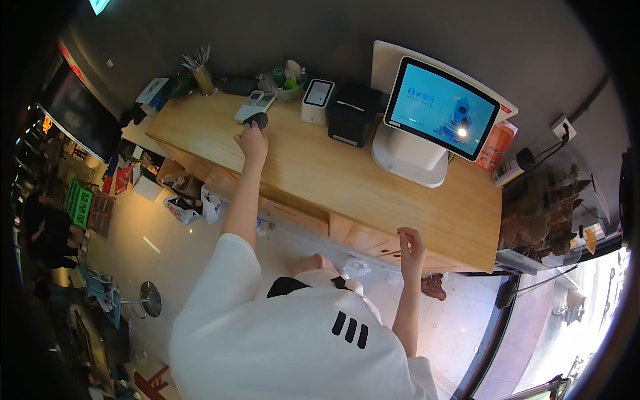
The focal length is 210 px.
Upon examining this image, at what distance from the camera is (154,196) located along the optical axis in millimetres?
1678

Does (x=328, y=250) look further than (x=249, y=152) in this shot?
Yes

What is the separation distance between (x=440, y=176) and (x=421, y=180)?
7.8 centimetres

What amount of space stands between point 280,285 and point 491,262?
0.690 meters

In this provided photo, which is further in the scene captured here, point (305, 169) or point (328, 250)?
point (328, 250)

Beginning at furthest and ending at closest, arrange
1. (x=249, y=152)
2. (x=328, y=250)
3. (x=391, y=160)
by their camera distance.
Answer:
(x=328, y=250) → (x=391, y=160) → (x=249, y=152)

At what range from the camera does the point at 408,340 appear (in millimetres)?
355

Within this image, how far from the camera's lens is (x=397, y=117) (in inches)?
15.80

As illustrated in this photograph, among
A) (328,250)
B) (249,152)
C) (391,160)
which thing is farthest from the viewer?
(328,250)

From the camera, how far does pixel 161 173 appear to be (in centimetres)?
140.3

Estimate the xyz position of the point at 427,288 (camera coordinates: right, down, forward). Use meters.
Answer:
(0.829, 0.716, 1.373)

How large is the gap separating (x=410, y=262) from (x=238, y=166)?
21.81 inches

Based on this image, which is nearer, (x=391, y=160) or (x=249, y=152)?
(x=249, y=152)

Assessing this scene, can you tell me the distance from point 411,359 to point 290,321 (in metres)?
0.346

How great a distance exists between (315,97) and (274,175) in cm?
29.4

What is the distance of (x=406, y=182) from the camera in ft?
1.878

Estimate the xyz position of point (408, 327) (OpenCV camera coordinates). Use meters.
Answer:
(0.189, 0.289, 0.365)

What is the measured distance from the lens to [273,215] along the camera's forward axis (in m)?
1.275

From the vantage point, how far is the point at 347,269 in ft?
4.624

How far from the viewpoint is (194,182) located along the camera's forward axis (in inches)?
56.72

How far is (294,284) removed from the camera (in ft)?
1.626

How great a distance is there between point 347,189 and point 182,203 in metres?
1.634

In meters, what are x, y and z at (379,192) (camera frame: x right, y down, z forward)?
(0.160, -0.021, 0.573)
